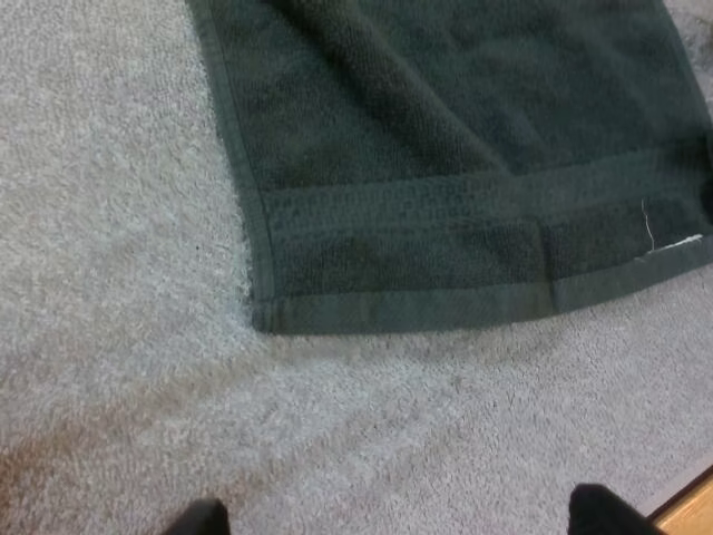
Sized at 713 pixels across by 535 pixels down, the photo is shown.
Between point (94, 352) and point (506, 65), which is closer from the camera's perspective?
point (94, 352)

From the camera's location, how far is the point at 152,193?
0.800ft

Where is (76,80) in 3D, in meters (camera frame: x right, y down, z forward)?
(-0.104, -0.070, 0.241)

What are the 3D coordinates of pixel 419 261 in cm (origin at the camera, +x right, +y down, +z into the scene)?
(1.9, -0.7, 27.4)

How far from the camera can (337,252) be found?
0.262 metres

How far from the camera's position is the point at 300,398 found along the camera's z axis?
0.249m

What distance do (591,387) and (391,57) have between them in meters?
0.163

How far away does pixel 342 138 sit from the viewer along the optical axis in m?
0.279

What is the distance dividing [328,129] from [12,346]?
0.140 meters

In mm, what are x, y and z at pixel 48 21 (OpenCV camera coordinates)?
(-115, -92, 244)

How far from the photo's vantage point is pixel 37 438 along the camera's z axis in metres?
0.218

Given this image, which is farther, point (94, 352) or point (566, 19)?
point (566, 19)

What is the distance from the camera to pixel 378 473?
0.252 metres

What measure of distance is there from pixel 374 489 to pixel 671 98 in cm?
25.0

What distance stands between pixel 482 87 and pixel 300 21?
0.088 m

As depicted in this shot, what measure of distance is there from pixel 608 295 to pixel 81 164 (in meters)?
0.225

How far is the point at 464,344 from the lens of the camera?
27.7cm

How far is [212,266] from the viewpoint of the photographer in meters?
0.248

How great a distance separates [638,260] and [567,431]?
0.092 meters

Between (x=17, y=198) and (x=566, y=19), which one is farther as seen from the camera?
(x=566, y=19)

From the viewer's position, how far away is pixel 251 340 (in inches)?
9.75
